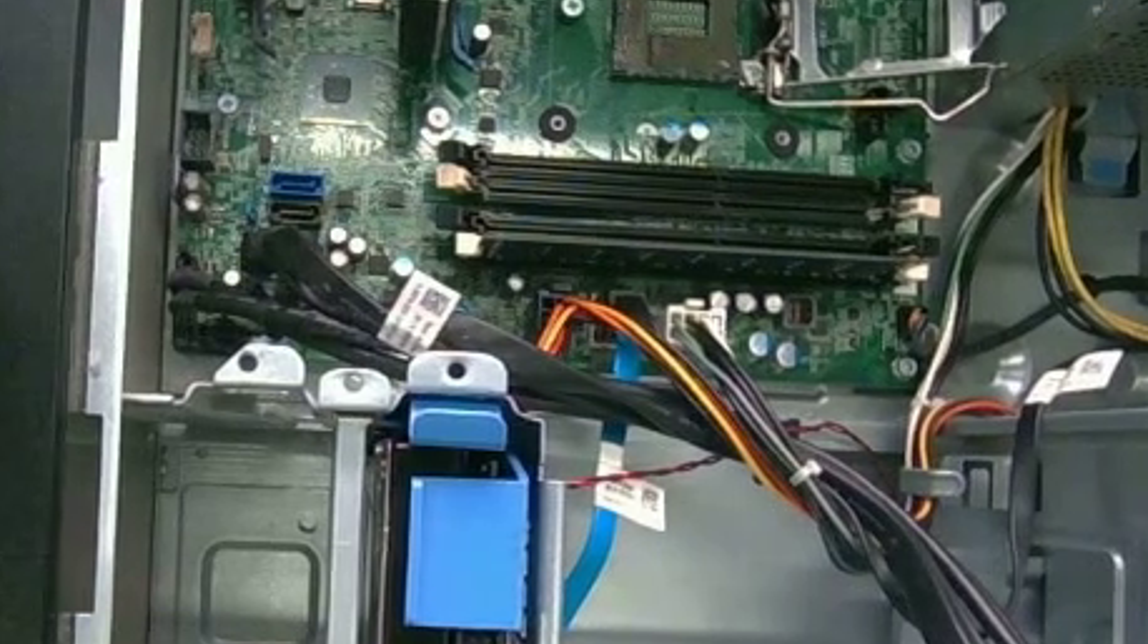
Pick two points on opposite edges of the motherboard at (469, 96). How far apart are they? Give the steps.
Physical size ≈ 22.9 cm
Opposite edges: (184, 95), (899, 100)
Apparent size = sqrt((899 - 184)^2 + (100 - 95)^2) = 715 px
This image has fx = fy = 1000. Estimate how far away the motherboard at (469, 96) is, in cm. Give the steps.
Depth = focal length * physical size / apparent size = 1000 * 22.9 / 715 = 32.0 cm
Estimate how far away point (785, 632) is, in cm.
33.9
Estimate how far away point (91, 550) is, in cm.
15.8
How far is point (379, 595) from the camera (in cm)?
17.7
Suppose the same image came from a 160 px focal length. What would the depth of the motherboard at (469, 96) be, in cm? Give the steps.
Depth = focal length * physical size / apparent size = 160 * 22.9 / 715 = 5.1 cm
